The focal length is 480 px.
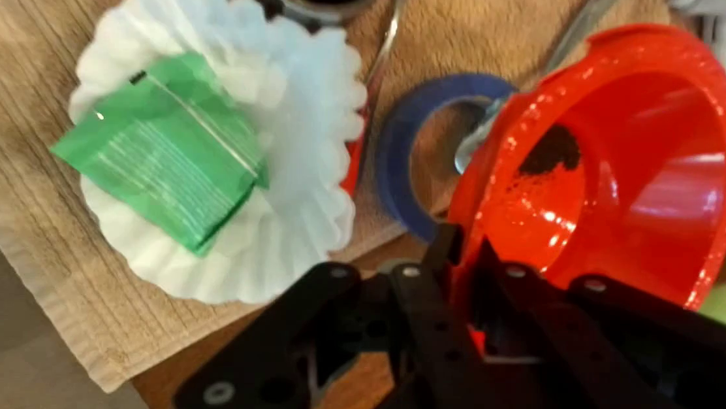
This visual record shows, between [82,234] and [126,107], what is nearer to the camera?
[126,107]

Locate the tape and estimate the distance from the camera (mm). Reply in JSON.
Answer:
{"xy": [395, 154], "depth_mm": 282}

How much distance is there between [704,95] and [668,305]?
0.085m

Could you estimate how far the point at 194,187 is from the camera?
255 mm

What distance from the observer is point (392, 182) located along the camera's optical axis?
285 mm

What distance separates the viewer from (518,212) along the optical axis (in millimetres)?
201

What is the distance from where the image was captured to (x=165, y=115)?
242mm

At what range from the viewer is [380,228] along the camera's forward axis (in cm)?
31.6

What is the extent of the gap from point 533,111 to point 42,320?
1.127 metres

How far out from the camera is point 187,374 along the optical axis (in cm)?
30.9

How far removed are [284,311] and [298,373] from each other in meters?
0.020

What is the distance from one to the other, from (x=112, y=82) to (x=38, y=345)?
0.984 meters

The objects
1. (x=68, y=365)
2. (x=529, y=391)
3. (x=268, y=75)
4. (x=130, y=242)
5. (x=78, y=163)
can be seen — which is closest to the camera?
(x=529, y=391)

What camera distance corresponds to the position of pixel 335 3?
20.7 centimetres

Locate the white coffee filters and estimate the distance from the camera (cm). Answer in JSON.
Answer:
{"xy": [307, 134], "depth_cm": 25.2}

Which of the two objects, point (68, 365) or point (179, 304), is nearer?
point (179, 304)

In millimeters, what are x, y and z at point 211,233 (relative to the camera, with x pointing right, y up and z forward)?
(-83, -16, 263)

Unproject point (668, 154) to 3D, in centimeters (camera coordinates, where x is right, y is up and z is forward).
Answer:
(12.0, 2.0, 18.8)

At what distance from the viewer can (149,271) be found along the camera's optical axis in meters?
0.253
